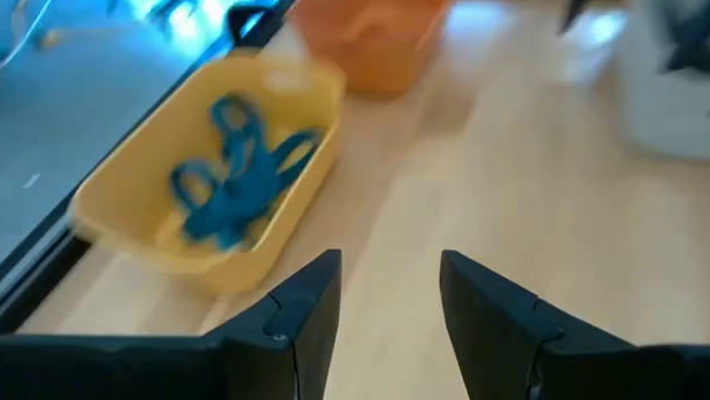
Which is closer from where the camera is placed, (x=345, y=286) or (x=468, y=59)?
(x=345, y=286)

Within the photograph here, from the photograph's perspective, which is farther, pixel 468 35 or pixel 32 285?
pixel 468 35

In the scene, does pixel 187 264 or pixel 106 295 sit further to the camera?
pixel 106 295

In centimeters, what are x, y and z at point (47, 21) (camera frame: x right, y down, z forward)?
(-218.3, -126.8, 264.3)

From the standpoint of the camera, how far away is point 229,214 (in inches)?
11.41

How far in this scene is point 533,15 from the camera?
47.3 centimetres

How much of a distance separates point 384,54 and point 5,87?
2.82 m

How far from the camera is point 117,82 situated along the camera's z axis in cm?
209.4

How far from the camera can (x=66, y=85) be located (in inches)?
83.96

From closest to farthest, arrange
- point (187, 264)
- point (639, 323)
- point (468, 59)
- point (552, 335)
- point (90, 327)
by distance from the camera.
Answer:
point (552, 335) < point (187, 264) < point (639, 323) < point (90, 327) < point (468, 59)

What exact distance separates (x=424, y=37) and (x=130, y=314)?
0.36 m

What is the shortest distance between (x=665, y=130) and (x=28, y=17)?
12.313 ft

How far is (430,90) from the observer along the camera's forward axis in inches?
16.19

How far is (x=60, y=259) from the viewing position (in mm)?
320

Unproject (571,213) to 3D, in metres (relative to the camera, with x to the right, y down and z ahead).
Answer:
(0.177, 0.011, 0.302)

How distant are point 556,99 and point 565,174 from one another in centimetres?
10.1

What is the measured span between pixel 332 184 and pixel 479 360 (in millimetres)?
277

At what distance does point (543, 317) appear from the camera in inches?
2.63

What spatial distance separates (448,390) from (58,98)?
2.60 meters

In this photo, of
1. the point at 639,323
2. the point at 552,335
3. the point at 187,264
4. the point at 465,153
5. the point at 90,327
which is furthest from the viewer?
the point at 465,153

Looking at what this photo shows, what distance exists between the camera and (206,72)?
0.35 meters

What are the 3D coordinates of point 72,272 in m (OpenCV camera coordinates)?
(-0.246, 0.064, 0.321)

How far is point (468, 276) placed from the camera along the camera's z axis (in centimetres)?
8.8
